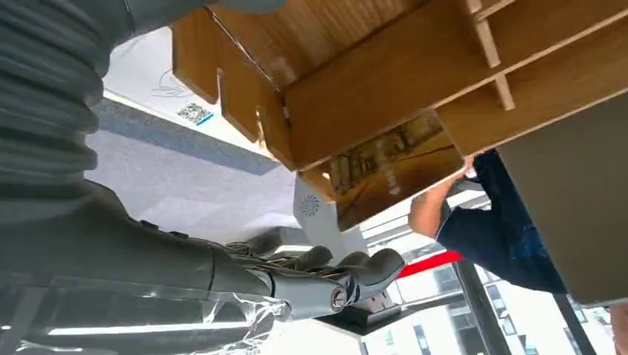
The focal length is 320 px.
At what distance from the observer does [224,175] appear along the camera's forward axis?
202.8cm

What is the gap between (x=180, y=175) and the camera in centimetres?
189.5

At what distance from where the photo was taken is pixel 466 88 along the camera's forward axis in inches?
5.11

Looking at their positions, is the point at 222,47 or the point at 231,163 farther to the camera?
the point at 231,163

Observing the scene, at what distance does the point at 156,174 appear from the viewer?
1802 mm

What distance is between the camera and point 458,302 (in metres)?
3.180

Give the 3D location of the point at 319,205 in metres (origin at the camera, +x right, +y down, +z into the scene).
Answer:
(0.021, 0.107, 1.351)

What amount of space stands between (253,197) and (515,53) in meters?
2.434

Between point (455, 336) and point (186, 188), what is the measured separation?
2.883 m

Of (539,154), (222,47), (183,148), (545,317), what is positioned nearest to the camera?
(222,47)

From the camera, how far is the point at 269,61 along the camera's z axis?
17.0 cm

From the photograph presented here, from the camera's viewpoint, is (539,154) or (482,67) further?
(539,154)

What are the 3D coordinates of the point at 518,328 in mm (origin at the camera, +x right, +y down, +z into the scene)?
(1839, 1343, 2867)

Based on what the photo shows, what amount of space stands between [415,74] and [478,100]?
36 millimetres

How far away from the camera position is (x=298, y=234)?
3607 millimetres

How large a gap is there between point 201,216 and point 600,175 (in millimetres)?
2661

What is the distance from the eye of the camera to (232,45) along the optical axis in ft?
0.519

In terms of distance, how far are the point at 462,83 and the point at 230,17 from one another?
10.9 cm

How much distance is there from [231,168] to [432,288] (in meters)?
2.529

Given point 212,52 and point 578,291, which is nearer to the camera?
point 212,52

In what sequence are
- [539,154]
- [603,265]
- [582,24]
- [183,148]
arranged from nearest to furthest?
[582,24] → [603,265] → [539,154] → [183,148]

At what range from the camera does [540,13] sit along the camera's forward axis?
12.2cm

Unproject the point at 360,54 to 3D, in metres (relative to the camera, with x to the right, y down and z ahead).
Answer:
(0.023, -0.064, 0.162)
